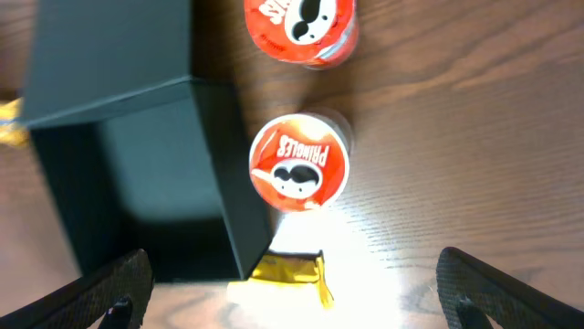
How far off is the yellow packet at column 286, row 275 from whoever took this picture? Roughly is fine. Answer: Close to 32 centimeters.
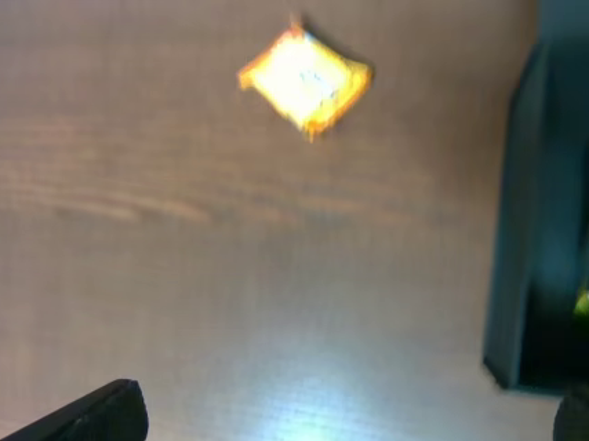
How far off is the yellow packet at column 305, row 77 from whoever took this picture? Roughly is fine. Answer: Close to 30 centimeters.
